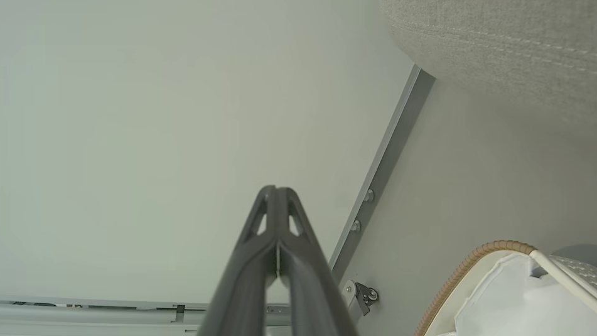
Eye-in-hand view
I'd like the distance from the camera to pixel x=415, y=270. Use mm. Leave out the unit. 725
Between pixel x=331, y=238 and pixel x=238, y=99, which is further from where the shot was taken? pixel x=331, y=238
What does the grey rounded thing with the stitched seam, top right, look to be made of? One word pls Fabric
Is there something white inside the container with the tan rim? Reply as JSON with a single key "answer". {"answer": "yes"}
What is the depth value of the basket located at x=469, y=269 in mm? Leave out the unit. 420
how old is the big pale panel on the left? Can't tell from the photo.
How far away does pixel x=73, y=222 sit from the point where this was shot in mm? Leave out the unit. 684
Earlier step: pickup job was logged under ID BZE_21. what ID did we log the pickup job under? The pickup job was logged under BZE_21.
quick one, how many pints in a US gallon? There are 8 US pints in a US gallon.
